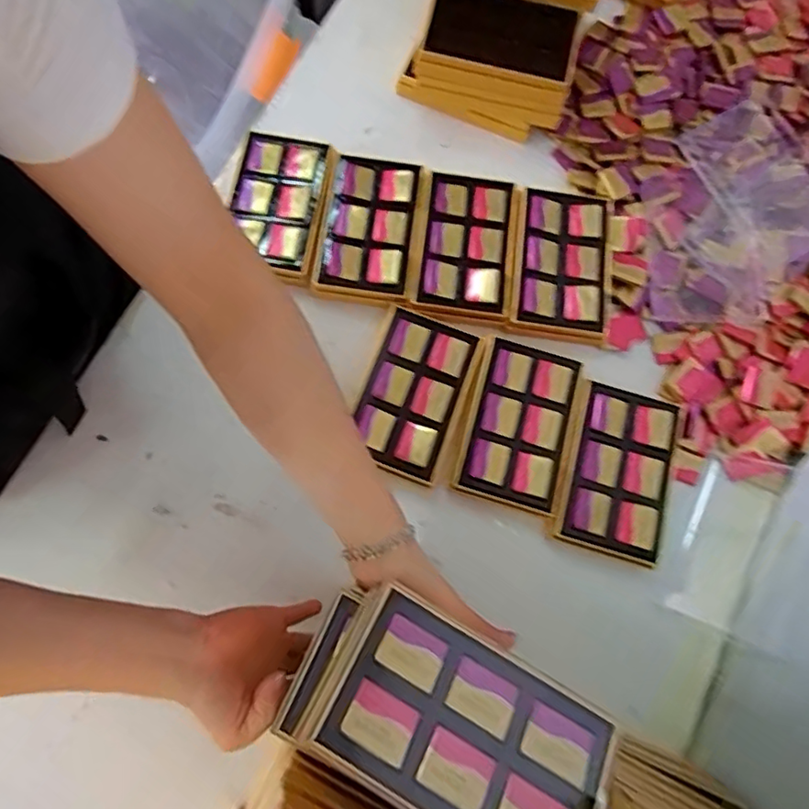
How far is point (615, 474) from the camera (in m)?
0.559
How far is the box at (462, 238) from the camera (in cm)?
63.4
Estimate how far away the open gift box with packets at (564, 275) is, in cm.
62.3
